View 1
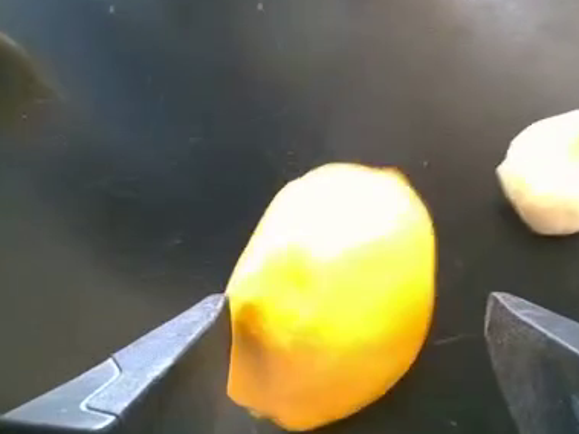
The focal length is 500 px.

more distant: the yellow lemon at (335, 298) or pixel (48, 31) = Pixel (48, 31).
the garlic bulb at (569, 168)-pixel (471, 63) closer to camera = The garlic bulb at (569, 168).
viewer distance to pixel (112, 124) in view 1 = 20.9 cm.
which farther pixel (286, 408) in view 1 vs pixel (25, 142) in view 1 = Pixel (25, 142) in view 1.
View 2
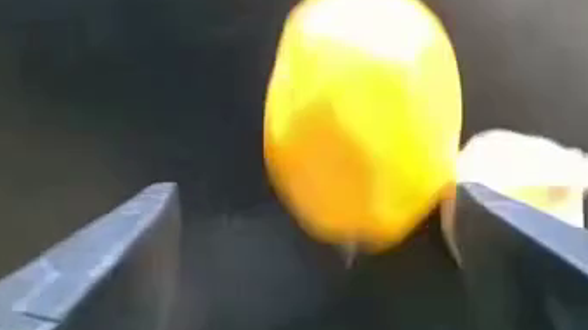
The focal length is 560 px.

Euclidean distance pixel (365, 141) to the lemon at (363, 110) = 0.6 cm.
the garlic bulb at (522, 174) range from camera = 13.8 cm.
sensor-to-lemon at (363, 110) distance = 11.4 cm.
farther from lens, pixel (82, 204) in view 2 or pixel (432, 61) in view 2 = Pixel (82, 204) in view 2.
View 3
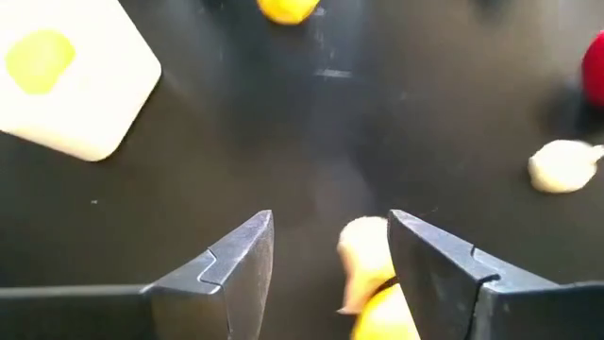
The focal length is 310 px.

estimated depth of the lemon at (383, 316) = 17.8 cm.
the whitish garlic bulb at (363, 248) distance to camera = 19.7 cm.
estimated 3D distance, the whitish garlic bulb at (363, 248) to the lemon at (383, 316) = 4.1 cm.
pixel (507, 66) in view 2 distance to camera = 18.0 cm.
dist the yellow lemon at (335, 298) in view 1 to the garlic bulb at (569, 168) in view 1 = 7.3 cm.
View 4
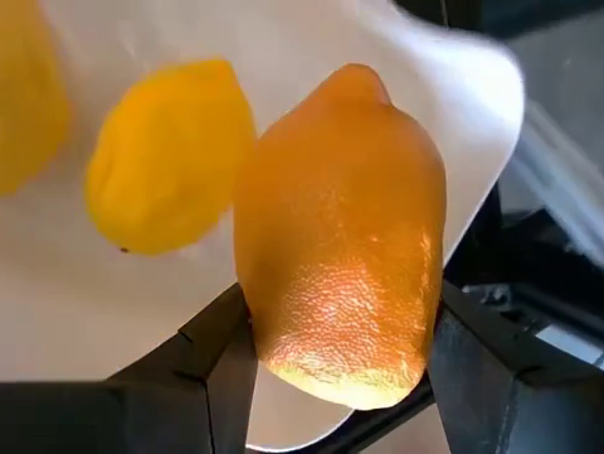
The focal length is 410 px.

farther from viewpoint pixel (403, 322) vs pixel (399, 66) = Pixel (399, 66).
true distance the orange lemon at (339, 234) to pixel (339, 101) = 2.9 cm.
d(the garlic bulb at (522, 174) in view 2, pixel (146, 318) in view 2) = 9.4 cm.
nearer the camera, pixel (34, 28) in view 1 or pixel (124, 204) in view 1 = Pixel (124, 204) in view 1.
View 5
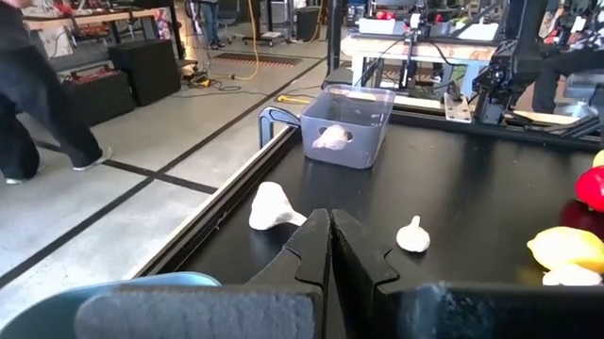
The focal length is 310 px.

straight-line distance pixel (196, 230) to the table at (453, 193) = 36.1 cm.
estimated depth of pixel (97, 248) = 147.7 cm.
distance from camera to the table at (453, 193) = 45.0 cm.
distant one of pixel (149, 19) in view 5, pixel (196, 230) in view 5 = Pixel (149, 19) in view 5.
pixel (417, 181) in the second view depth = 12.1 cm.
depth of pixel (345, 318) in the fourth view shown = 8.5 cm.
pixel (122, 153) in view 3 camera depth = 29.4 cm.
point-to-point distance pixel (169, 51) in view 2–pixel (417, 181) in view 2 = 9.5 cm.
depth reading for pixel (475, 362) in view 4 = 7.1 cm.
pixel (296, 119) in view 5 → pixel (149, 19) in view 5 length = 366.7 cm.
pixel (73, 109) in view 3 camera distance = 24.1 cm.
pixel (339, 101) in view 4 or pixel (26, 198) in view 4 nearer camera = Pixel (339, 101) in view 4.
